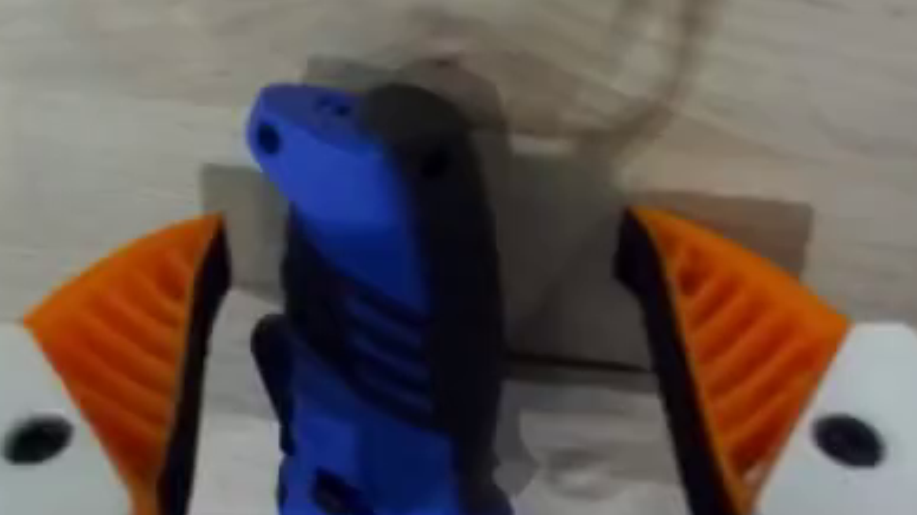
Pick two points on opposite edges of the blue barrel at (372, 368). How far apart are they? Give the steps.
Actual size ≈ 5.5 cm
Edge pixels: (262, 372), (505, 364)
Apparent size = √((505 - 262)² + (372 - 364)²) = 243 px
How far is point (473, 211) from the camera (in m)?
0.174
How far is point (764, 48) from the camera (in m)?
0.177
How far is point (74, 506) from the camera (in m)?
0.085
